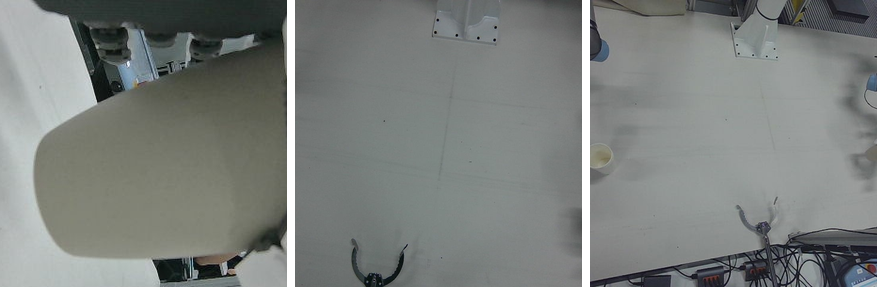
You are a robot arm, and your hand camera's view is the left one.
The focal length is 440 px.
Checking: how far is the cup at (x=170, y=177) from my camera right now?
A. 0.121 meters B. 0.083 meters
A. 0.121 meters

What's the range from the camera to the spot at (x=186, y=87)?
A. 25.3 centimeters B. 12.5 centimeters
B. 12.5 centimeters

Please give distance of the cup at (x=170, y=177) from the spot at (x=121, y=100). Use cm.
3.2 centimeters

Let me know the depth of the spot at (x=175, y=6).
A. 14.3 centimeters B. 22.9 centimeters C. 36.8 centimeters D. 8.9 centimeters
D. 8.9 centimeters

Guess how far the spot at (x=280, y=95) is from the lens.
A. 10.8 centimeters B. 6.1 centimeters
A. 10.8 centimeters

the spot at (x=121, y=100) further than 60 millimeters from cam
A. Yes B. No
A. Yes

